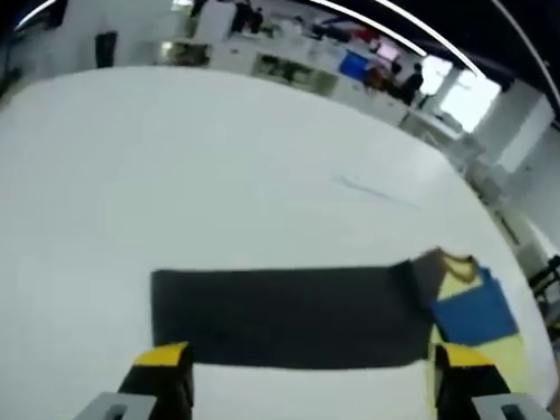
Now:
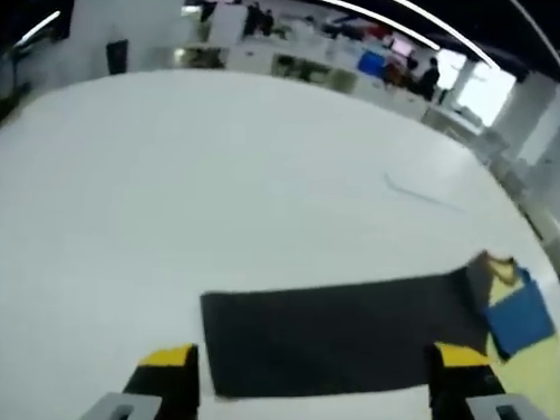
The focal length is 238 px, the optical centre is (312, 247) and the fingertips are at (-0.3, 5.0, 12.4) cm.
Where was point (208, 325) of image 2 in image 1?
[155, 300]
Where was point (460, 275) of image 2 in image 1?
[404, 268]
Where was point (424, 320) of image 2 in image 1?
[363, 308]
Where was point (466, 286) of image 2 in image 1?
[412, 280]
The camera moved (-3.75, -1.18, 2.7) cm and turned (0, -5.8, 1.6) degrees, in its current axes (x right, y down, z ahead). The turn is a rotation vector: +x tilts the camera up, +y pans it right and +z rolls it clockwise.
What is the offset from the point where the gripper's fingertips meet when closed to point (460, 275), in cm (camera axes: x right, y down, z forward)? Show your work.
Match in image 1: (404, 268)
Lens distortion: too large to triangulate
Depth by eye ≈ 27.9 cm
Right of the camera ≈ 20.3 cm
Down from the camera ≈ 3.9 cm
From the fingertips = (right, down, depth) - fingertips = (20.3, 3.9, 27.9) - (-0.3, 5.0, 12.4) = (20.6, -1.1, 15.5) cm
If I closed now, would that point be between the fingertips? no
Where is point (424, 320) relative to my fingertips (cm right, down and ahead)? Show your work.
Match in image 1: (363, 308)
Lens distortion: too large to triangulate
Depth by eye ≈ 22.9 cm
Right of the camera ≈ 12.2 cm
Down from the camera ≈ 7.9 cm
From the fingertips = (right, down, depth) - fingertips = (12.2, 7.9, 22.9) - (-0.3, 5.0, 12.4) = (12.5, 2.9, 10.5) cm
If I closed now, would that point be between the fingertips? no
